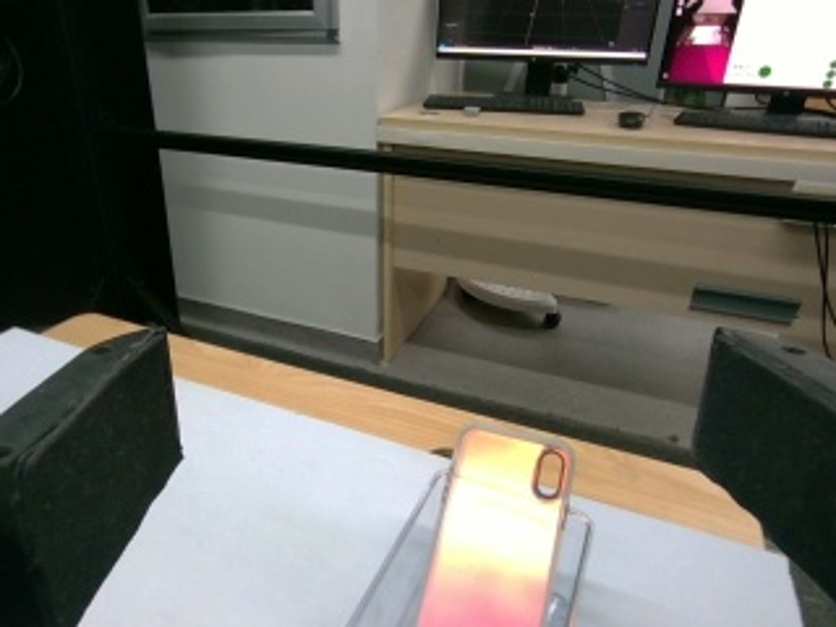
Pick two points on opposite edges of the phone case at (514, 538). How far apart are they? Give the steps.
True size ≈ 7.0 cm
Edge pixels: (441, 523), (558, 547)
Size in the image = √((558 - 441)² + (547 - 523)²) = 119 px
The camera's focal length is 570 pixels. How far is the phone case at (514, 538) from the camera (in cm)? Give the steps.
Distance from the camera = focal length × true size / size in the image = 570 × 7.0 / 119 = 33.5 cm
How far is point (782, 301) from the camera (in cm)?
127.7
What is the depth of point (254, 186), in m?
1.709
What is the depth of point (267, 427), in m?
0.528
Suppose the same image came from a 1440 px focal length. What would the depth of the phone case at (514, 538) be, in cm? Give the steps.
Distance from the camera = focal length × true size / size in the image = 1440 × 7.0 / 119 = 84.7 cm
